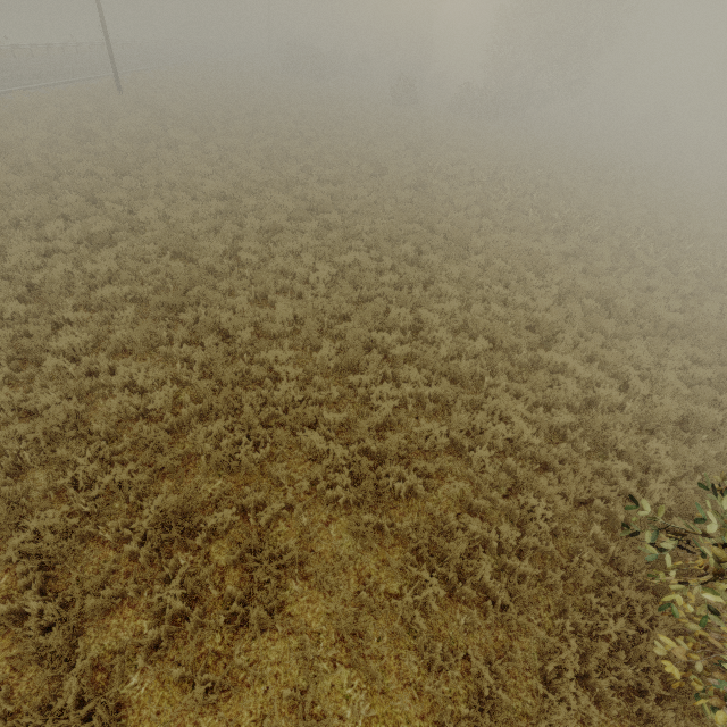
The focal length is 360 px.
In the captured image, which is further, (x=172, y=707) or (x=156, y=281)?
(x=156, y=281)

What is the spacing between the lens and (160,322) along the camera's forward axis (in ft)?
27.4

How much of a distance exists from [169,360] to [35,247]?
5.95m

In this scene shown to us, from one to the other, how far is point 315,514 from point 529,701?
3598mm

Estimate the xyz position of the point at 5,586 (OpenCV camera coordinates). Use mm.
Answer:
(-4583, 2854, 4648)

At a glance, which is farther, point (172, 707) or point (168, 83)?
point (168, 83)

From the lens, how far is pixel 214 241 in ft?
34.9

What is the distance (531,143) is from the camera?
93.9ft

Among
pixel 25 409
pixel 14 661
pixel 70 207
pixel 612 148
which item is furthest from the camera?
pixel 612 148

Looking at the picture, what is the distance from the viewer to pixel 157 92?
1010 inches

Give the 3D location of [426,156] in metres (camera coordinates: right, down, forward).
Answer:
(3.83, -12.59, 22.08)

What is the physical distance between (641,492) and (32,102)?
31.0 meters

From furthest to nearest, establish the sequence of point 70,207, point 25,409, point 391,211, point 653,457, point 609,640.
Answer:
point 391,211 → point 70,207 → point 653,457 → point 25,409 → point 609,640

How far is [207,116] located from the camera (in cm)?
2264

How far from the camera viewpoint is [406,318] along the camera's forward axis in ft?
31.0

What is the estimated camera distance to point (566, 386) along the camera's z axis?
27.3 feet

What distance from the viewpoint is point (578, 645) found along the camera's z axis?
481 cm

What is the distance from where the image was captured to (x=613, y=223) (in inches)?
672

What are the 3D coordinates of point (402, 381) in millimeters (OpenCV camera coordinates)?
(869, 391, 8062)

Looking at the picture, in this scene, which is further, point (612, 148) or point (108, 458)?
point (612, 148)

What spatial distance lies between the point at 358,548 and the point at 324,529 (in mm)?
663
